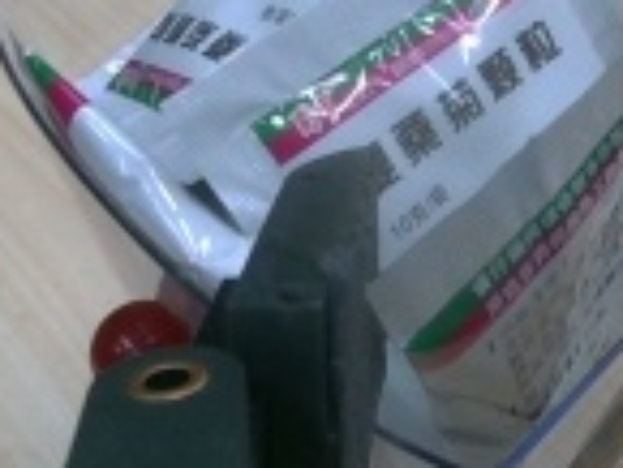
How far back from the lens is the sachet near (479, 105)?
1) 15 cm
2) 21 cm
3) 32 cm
1
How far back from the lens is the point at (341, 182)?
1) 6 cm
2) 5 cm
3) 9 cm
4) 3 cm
3
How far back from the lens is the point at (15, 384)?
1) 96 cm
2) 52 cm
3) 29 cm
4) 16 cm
3
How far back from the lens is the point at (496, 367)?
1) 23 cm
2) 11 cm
2
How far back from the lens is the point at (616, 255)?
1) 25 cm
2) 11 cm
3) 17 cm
2
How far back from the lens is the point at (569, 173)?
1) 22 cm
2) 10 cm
2
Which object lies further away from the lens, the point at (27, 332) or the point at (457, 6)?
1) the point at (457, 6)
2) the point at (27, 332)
2
